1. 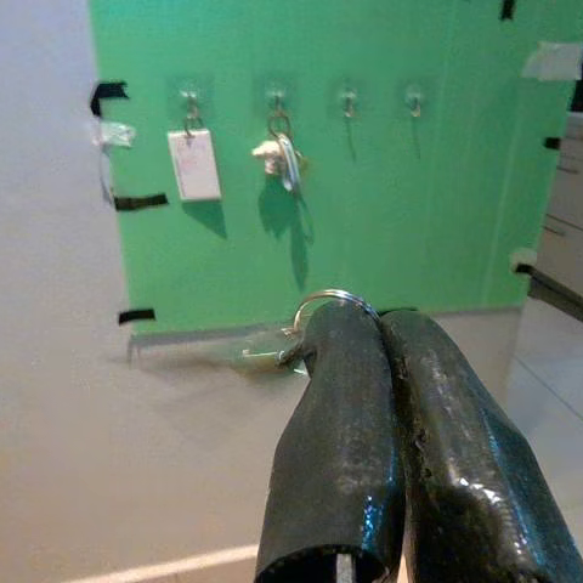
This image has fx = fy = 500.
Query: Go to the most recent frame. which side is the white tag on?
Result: left
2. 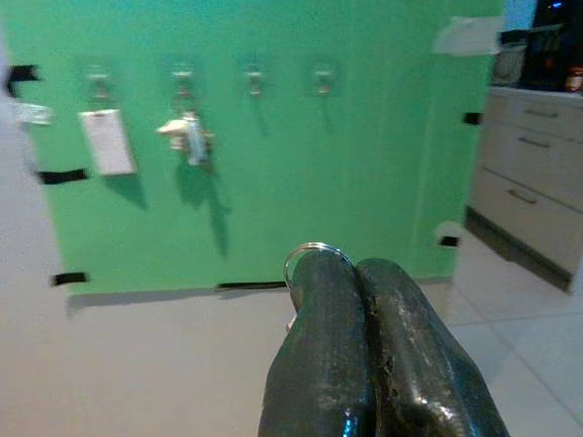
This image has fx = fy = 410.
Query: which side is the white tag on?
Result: left
